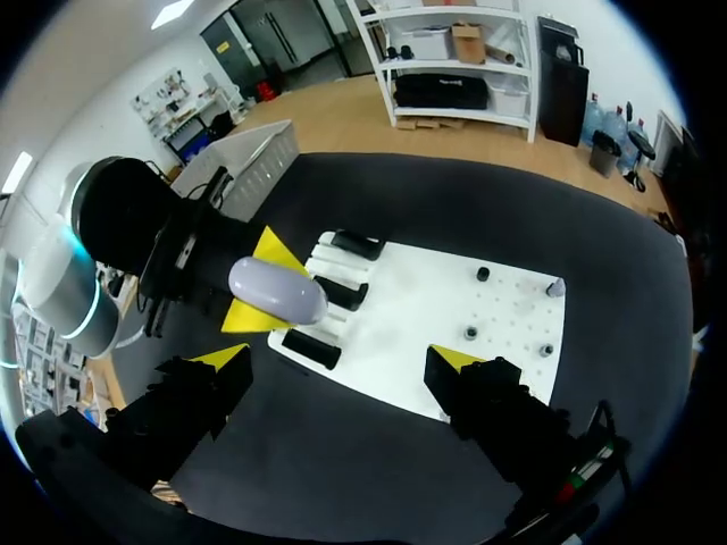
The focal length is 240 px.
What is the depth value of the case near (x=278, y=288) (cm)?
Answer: 10.7 cm
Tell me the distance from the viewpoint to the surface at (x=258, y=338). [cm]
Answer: 26.8 cm
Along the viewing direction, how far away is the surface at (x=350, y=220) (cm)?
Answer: 31.3 cm
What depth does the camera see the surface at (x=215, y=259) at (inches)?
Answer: 5.7 in
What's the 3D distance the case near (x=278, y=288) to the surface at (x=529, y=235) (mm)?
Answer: 269 mm
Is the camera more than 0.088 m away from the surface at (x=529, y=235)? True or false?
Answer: true
